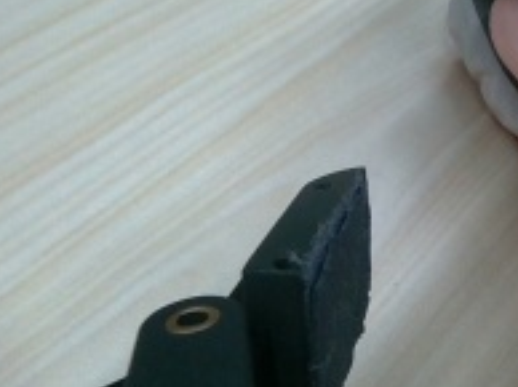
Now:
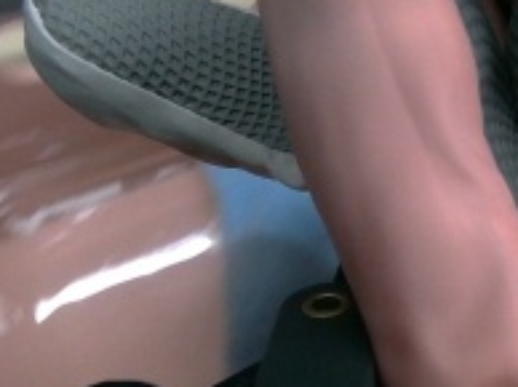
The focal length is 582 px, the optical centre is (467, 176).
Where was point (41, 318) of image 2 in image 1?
out of view
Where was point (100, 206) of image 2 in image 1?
out of view
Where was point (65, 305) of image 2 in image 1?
out of view
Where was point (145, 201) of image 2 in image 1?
out of view
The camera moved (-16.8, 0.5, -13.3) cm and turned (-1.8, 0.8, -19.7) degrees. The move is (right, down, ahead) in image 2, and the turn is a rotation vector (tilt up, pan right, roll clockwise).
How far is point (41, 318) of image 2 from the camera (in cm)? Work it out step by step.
Match in image 1: out of view, so can't triangulate
Depth by eye ≈ 19.7 cm
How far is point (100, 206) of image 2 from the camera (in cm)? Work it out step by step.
Match in image 1: out of view, so can't triangulate
Depth by eye ≈ 21.6 cm
